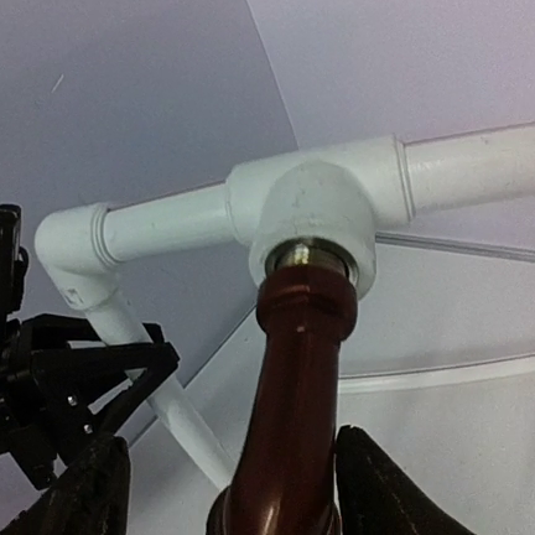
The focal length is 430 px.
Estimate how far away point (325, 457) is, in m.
0.080
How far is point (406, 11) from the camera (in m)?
0.496
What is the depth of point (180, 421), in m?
0.259
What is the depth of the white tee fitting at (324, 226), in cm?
13.8
